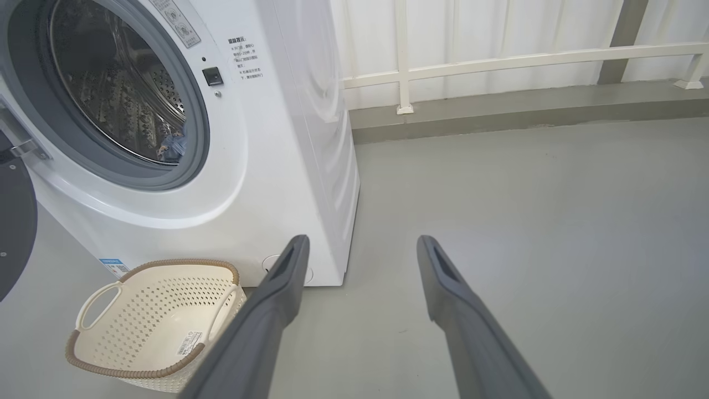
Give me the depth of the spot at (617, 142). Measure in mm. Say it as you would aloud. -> Eight hundred sixty-five millimetres
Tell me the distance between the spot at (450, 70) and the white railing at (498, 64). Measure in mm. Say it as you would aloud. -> One hundred eighty-four millimetres
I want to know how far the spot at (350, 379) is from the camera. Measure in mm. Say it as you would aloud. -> Four hundred fifty-three millimetres
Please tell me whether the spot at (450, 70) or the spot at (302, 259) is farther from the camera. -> The spot at (450, 70)
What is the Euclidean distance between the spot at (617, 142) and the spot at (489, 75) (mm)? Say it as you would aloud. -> Five hundred forty-two millimetres
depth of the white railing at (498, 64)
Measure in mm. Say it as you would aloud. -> One thousand thirty-one millimetres
